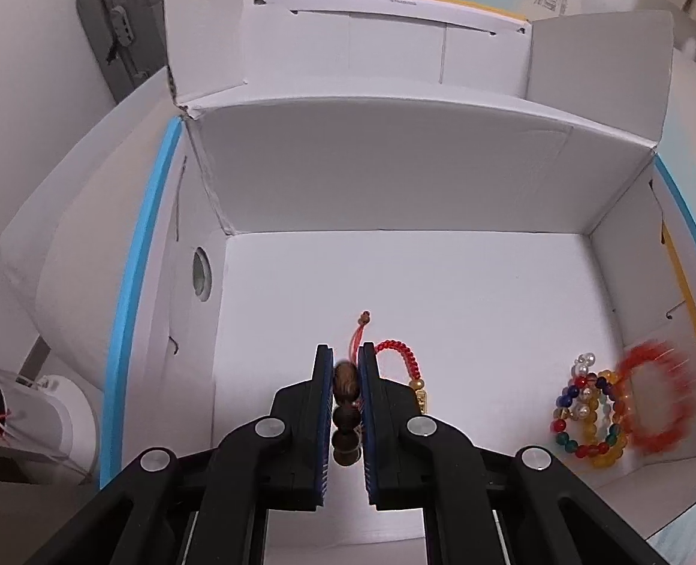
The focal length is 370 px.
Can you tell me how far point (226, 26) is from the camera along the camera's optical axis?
0.813 feet

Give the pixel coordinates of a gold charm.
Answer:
(421, 399)

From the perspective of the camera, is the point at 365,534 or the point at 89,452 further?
the point at 89,452

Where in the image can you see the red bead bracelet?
[653,405]

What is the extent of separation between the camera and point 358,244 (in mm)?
274

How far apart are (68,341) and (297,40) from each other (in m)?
0.378

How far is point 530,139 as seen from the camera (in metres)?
0.201

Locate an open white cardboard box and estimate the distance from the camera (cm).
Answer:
(406,176), 23.0 cm

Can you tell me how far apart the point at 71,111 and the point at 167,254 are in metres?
0.728

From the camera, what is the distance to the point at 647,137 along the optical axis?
203 mm

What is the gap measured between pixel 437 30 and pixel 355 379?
1.306 ft

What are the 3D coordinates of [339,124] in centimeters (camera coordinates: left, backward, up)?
(0.4, -19.0, 8.7)

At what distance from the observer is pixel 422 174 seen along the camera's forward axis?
0.228 metres

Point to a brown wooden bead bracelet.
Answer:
(345, 405)

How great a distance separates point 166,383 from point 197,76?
17.8 cm

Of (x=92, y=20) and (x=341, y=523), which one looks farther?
(x=92, y=20)

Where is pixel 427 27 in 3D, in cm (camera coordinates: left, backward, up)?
(-9.0, -33.4, 28.3)

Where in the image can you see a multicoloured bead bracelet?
(590, 419)

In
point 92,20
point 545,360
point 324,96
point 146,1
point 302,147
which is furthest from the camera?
point 92,20

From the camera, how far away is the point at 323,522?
18.9 cm

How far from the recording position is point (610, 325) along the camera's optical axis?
25.5cm

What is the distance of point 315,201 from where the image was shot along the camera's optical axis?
24.6 cm
